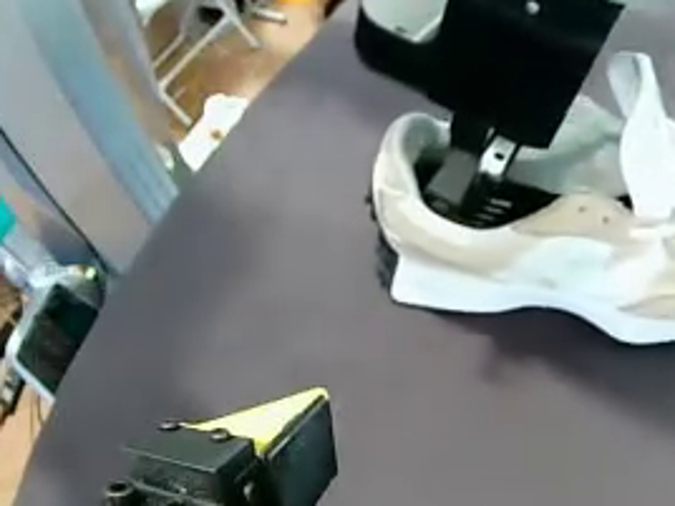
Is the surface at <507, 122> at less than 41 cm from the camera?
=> Yes.
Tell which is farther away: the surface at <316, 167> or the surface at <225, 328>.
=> surface at <316, 167>
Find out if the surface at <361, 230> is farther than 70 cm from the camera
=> No.
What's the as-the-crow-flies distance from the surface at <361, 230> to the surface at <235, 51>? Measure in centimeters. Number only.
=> 174.1
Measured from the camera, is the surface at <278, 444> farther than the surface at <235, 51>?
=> No.
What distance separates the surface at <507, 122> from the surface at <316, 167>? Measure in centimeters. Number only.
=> 24.4
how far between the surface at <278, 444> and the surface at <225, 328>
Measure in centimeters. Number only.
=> 29.5
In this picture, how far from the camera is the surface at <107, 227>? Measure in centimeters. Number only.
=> 77.5
